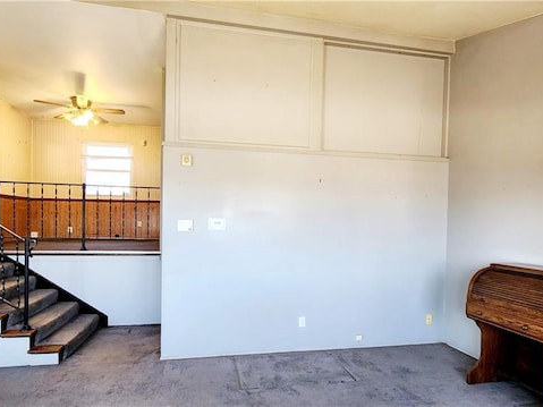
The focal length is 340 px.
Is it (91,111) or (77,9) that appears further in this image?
(91,111)

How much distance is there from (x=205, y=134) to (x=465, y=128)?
113 inches

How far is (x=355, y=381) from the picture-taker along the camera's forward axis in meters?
3.05

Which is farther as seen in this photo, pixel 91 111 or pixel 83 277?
pixel 91 111

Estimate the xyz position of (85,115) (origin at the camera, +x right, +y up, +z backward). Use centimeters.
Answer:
(-296, 141, -533)

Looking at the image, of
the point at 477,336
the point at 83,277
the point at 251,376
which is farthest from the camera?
the point at 83,277

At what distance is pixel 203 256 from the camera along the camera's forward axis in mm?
3423

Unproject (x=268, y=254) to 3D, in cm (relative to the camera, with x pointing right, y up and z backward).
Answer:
(-4, -54, -358)

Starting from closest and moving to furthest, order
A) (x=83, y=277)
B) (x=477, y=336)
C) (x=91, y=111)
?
(x=477, y=336) → (x=83, y=277) → (x=91, y=111)

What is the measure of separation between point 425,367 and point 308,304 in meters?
1.26

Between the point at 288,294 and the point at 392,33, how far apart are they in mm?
3089

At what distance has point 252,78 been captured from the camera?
11.6ft

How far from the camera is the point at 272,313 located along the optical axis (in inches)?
141

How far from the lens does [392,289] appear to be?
391cm

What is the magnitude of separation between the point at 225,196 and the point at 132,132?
18.7 ft

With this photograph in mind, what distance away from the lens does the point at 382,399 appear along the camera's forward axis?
2773 millimetres

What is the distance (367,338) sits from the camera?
12.6 feet

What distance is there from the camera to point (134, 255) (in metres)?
4.49

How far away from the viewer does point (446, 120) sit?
13.4 feet

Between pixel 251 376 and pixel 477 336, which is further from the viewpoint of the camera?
pixel 477 336

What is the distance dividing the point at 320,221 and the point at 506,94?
224 cm

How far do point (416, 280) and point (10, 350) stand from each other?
4.25 m

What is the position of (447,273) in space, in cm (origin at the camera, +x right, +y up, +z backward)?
(203, -82, -403)
